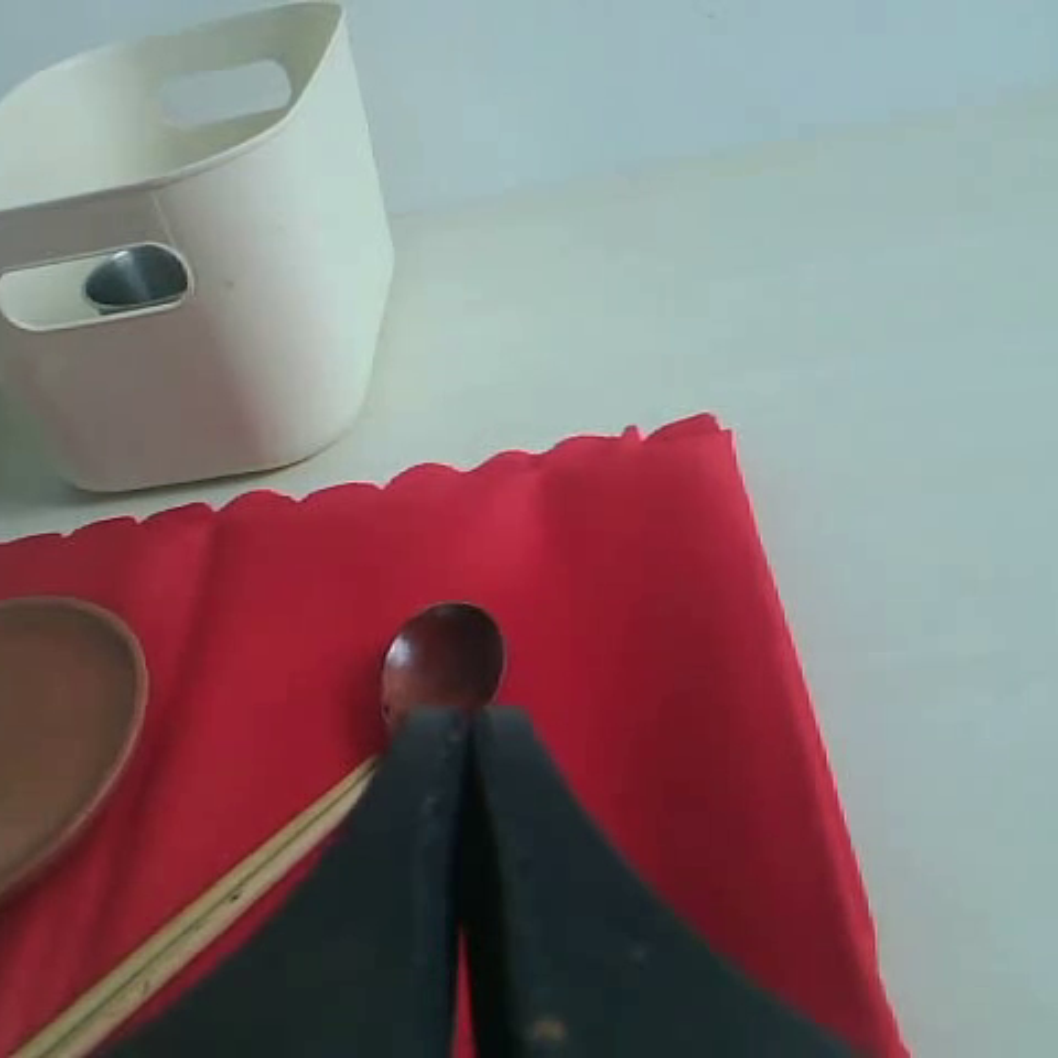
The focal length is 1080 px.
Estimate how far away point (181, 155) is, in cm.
63.3
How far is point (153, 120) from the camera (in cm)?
62.4
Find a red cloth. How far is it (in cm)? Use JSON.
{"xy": [611, 549], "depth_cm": 38.5}
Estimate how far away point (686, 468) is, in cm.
40.6
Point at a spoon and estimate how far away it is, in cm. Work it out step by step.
Pixel: (446, 660)
Edge pixels: (381, 676), (503, 644)
Apparent size = √((503 - 381)² + (676 - 644)²) = 126 px
Actual size ≈ 4.1 cm
Depth = focal length · actual size / apparent size = 1080 · 4.1 / 126 = 35.1 cm
